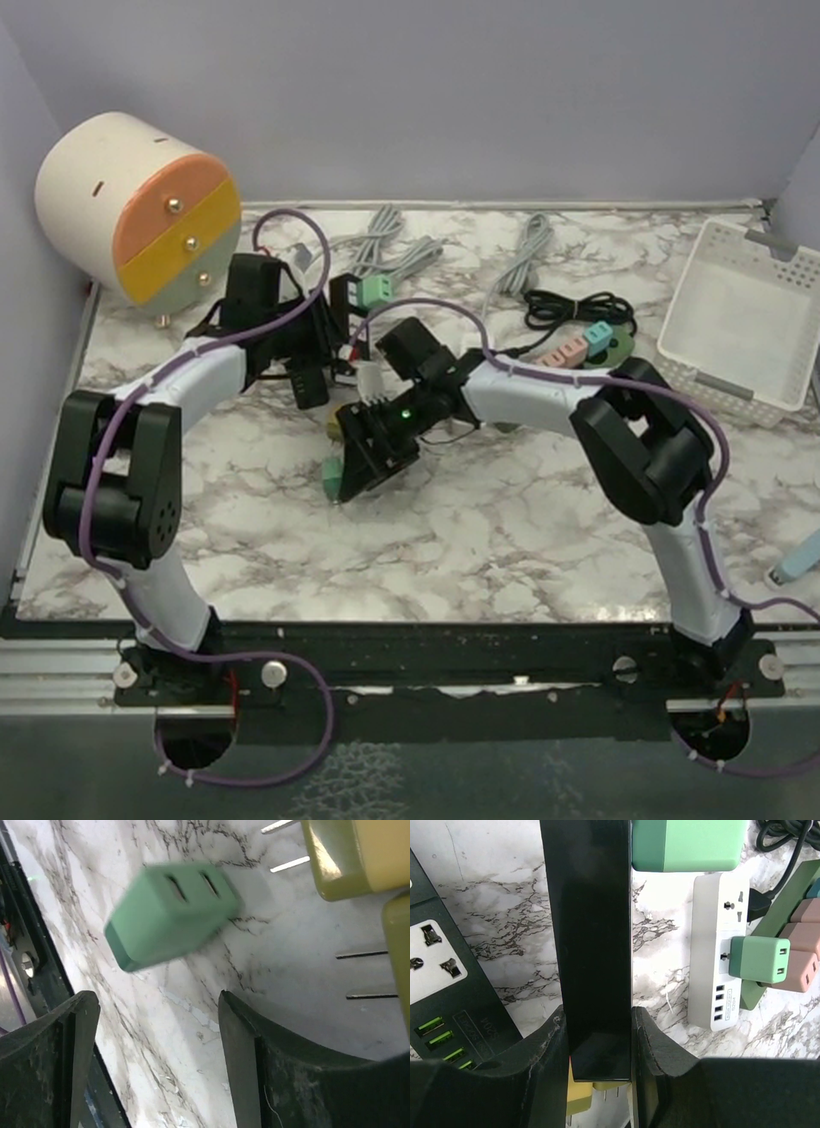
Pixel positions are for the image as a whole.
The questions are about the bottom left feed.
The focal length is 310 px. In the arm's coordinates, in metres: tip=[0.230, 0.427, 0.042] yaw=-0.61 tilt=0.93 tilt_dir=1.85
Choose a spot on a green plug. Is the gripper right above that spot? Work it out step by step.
Green plug: at (170, 914)
Where the gripper would land: (196, 980)
Offset right in the image ≈ 0.022 m (measured parallel to the ground, though from here the point appears left of the landing spot)
Offset up in the image ≈ 0.045 m
Image right, in the arm's axes = (cos(yaw), sin(yaw)) = (cos(-0.61), sin(-0.61)) = (0.820, -0.573)
Image up, in the arm's axes = (-sin(yaw), cos(yaw)) = (0.573, 0.820)
Move = offset right × image right + offset up × image up = 0.022 × (0.820, -0.573) + 0.045 × (0.573, 0.820) = (0.044, 0.024) m
New position = tip + move = (0.230, 0.427) + (0.044, 0.024) = (0.274, 0.451) m
Distance to move = √(0.044² + 0.024²) = 0.050 m
Lined up (within 0.02 m)? 0.050 ≥ 0.02, so no
